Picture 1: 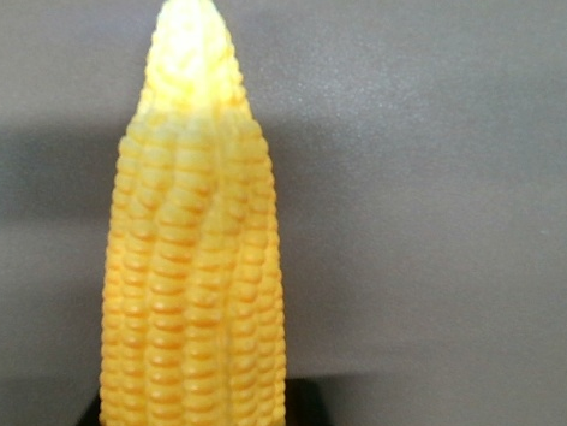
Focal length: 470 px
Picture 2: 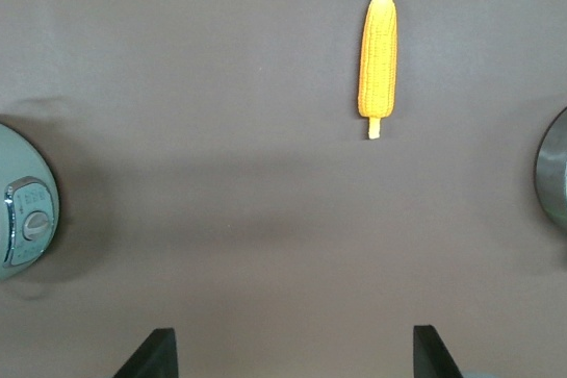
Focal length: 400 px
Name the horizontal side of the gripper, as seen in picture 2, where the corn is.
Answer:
Right.
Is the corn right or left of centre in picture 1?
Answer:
Left.
